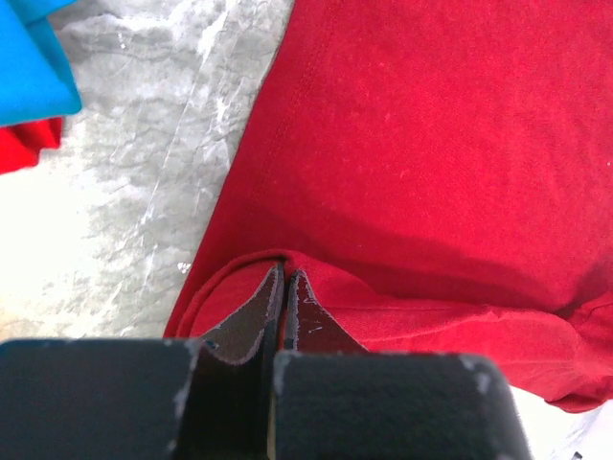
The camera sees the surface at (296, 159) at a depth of 214 mm.
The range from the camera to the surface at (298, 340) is 79 mm.
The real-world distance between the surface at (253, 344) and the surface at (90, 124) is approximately 141 mm.
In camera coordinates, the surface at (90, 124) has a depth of 164 mm.
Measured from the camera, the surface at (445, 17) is 219 mm away.
